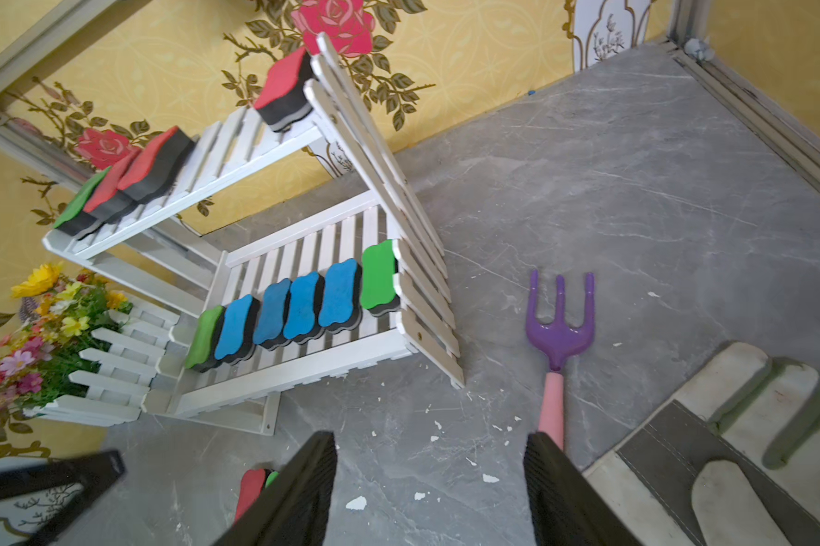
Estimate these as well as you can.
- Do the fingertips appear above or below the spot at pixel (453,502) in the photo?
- Above.
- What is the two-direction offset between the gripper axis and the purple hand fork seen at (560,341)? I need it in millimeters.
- Right 148 millimeters, down 130 millimeters.
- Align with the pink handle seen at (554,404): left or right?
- Right.
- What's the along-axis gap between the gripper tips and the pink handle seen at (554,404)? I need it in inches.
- Around 6 inches.
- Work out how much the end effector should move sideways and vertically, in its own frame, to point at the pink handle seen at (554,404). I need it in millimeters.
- Right 127 millimeters, down 160 millimeters.
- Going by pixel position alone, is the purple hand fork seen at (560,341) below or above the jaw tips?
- Above.
